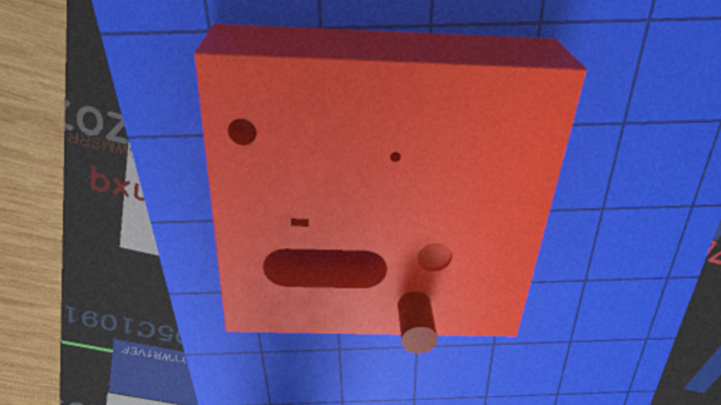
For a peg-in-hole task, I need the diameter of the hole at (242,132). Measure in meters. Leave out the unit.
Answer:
0.013
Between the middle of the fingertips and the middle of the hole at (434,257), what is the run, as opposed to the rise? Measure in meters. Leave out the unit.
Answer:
0.078
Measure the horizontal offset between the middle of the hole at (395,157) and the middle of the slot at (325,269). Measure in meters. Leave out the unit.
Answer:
0.074
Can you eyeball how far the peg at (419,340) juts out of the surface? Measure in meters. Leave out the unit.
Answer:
0.029
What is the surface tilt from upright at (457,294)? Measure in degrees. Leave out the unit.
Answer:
90
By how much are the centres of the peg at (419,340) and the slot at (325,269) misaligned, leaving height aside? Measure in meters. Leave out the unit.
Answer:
0.055
